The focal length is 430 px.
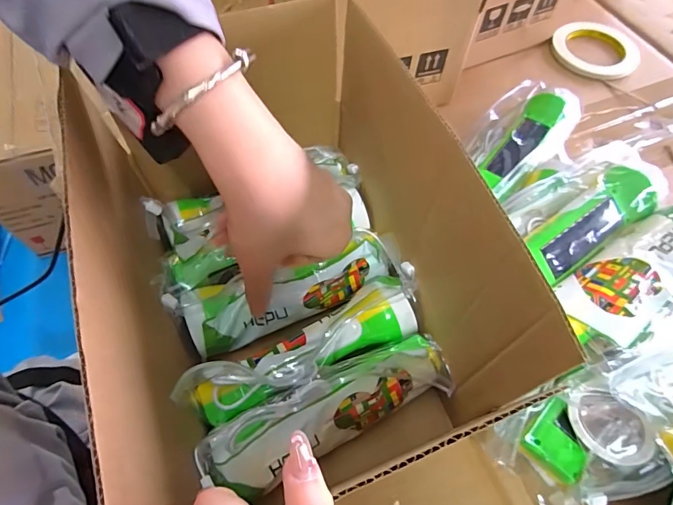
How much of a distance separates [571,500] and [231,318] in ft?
0.840

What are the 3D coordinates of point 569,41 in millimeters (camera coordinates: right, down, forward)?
(322, -293, 602)

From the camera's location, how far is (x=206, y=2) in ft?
0.642

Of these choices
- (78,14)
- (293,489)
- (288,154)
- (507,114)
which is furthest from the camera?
(507,114)

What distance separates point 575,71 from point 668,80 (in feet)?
0.376

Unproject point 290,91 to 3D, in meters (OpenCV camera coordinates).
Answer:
(-0.036, -0.128, 0.343)

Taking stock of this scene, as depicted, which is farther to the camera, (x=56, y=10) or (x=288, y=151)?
(x=288, y=151)

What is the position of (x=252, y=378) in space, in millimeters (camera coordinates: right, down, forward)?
(-57, 84, 291)

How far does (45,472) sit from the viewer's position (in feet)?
0.990

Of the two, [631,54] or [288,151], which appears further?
[631,54]

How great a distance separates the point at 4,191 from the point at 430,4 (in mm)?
1061

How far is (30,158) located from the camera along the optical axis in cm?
96.6

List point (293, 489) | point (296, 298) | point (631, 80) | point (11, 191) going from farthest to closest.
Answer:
point (11, 191)
point (631, 80)
point (296, 298)
point (293, 489)

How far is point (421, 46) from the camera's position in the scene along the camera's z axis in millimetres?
447

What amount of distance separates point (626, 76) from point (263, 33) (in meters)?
0.508

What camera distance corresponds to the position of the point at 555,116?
1.490 ft

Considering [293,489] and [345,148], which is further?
[345,148]

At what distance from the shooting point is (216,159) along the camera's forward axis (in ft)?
0.686

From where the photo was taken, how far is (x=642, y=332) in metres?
0.285

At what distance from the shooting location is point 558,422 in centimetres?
31.1

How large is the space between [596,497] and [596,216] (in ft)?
0.691

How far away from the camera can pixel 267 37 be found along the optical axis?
29.9 centimetres

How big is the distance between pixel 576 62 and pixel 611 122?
0.372 ft
